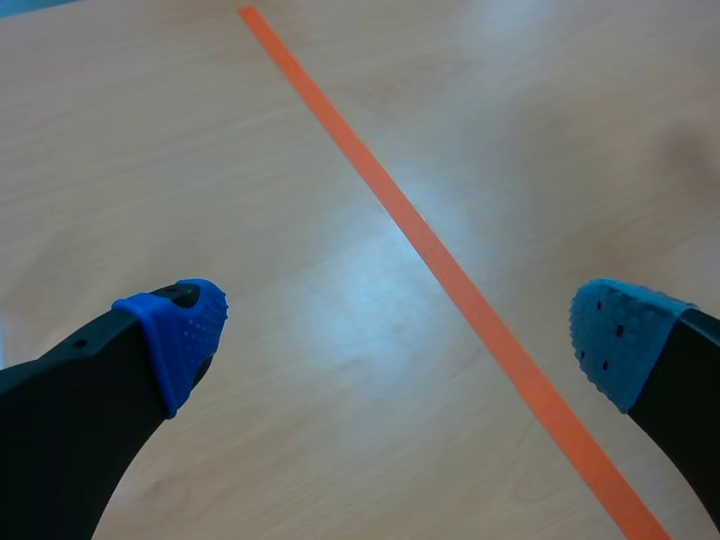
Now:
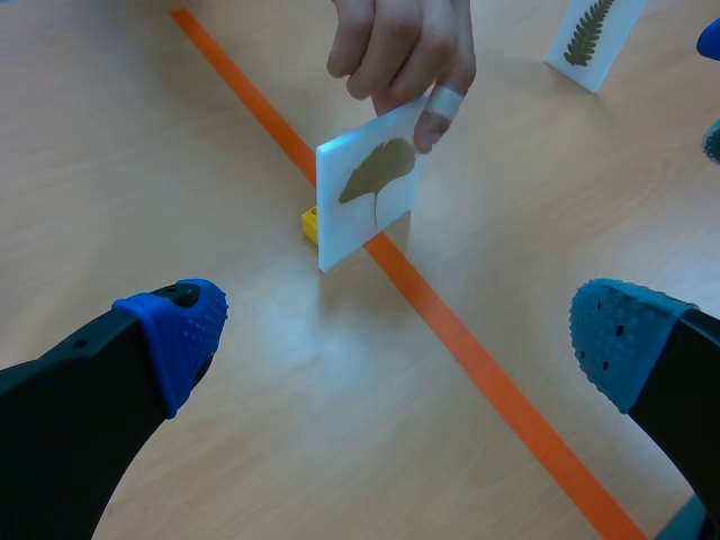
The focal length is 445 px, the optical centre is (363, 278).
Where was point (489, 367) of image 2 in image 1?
[538, 381]
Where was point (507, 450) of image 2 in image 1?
[553, 469]
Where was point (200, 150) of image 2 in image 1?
[259, 145]
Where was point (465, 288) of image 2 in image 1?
[517, 298]
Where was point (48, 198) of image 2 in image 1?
[116, 185]
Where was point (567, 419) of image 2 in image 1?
[619, 442]
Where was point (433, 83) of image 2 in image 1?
moved
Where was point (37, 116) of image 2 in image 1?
[111, 107]
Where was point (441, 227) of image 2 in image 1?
[495, 234]
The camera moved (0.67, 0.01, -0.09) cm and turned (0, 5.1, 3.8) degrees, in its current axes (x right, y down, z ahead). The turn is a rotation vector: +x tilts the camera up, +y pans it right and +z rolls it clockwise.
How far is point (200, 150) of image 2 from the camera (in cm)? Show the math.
Match in image 1: (259, 145)
Lens distortion: small
With the camera's turn undone = (259, 145) rotated by (0, -5.1, -3.8) degrees = (207, 150)
Shift in x = 207 - 200 = 7 px, too small to triangulate
Estimated depth ≈ 34.3 cm
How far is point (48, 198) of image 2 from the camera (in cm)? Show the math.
Match in image 1: (116, 185)
Lens distortion: small
With the camera's turn undone = (116, 185) rotated by (0, -5.1, -3.8) degrees = (55, 199)
Shift in x = 55 - 48 = 7 px, too small to triangulate
Estimated depth ≈ 31.4 cm
